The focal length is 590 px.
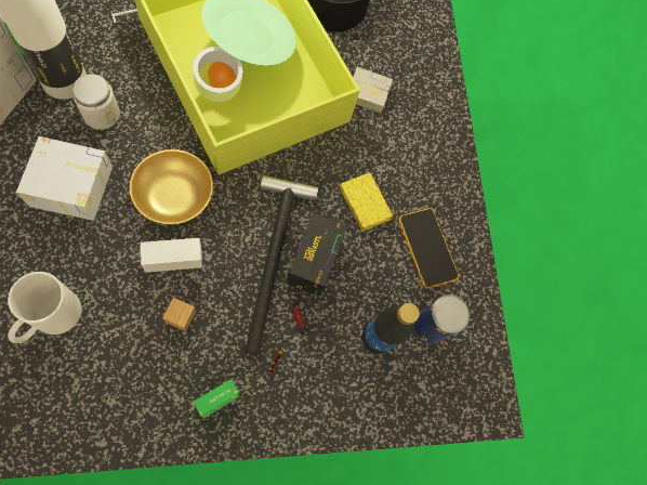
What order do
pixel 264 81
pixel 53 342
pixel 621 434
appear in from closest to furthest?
pixel 53 342 < pixel 264 81 < pixel 621 434

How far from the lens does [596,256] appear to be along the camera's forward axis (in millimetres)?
2064

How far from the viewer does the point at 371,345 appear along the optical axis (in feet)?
3.45

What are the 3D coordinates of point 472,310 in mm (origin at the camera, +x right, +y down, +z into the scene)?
(288, 131, 1144)

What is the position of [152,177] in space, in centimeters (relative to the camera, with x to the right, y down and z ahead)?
(-33.0, -12.6, 114.0)

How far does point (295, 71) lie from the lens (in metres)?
1.26

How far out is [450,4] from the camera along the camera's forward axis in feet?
4.51

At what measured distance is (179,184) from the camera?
1147 mm

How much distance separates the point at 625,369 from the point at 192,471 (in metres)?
1.41

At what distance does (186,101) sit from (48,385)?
0.57 metres

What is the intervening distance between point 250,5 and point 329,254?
0.56 metres

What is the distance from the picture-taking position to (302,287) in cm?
109.8

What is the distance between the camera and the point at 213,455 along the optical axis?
100.6cm

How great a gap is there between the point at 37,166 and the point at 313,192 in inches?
19.71

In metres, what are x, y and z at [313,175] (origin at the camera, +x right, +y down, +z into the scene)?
(-0.021, -0.134, 1.193)

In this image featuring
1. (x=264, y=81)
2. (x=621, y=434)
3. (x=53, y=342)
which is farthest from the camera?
(x=621, y=434)

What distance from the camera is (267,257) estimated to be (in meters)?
1.11

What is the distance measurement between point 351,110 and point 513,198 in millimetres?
1096

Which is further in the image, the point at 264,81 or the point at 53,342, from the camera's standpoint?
the point at 264,81

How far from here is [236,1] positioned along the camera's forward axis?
1199 millimetres

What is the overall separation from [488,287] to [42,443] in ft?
2.77
